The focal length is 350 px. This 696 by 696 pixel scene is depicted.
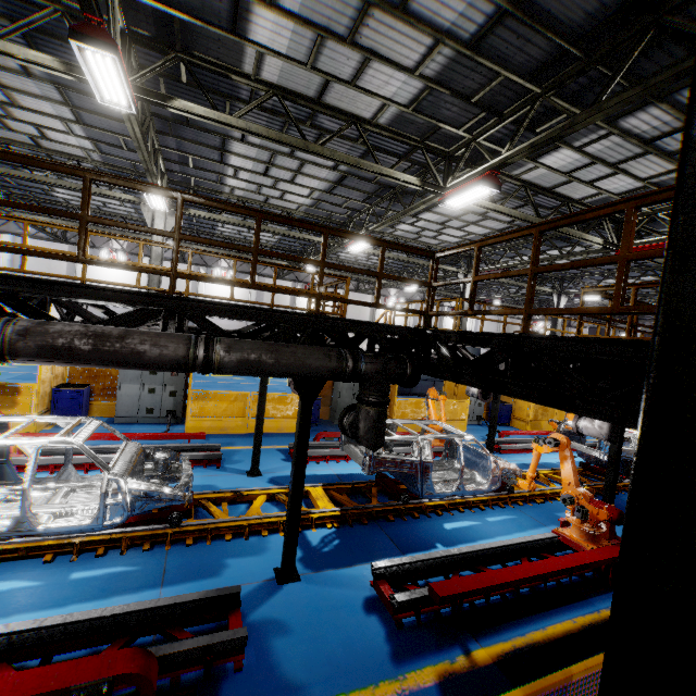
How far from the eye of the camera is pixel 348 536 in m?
6.84

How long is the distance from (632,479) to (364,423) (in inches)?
163

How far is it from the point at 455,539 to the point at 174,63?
11130mm

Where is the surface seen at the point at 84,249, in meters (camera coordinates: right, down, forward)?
(-3.15, -1.17, 4.15)

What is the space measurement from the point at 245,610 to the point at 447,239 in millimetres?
16759

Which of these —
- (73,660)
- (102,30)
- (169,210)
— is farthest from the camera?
(169,210)

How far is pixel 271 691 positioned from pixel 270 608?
1.13 metres

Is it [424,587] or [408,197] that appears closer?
[424,587]

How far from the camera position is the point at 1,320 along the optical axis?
11.8 feet

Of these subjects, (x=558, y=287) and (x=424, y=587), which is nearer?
(x=424, y=587)

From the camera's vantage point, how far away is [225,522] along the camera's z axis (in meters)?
6.45

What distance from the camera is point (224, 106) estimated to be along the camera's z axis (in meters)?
8.58

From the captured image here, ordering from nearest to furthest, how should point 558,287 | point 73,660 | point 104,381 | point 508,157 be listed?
point 73,660
point 508,157
point 104,381
point 558,287

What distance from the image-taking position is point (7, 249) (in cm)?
388

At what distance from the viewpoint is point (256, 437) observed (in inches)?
355

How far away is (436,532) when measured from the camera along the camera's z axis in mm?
7355

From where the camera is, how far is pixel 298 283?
30938mm

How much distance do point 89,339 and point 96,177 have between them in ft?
6.46

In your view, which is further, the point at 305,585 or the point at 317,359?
the point at 305,585

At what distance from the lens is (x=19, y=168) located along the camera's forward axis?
14281mm

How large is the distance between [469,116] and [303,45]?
12.8ft

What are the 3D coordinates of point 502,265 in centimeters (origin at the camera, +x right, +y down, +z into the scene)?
(763, -404, 1712)

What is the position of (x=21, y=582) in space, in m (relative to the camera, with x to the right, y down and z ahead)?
(-4.55, 3.26, 4.85)
